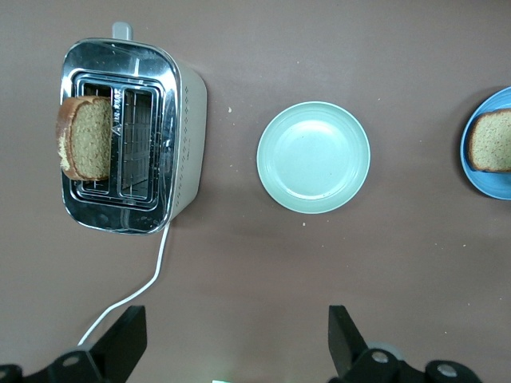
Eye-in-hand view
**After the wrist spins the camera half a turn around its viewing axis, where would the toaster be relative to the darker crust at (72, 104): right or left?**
Left

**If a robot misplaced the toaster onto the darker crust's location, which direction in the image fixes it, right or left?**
Right

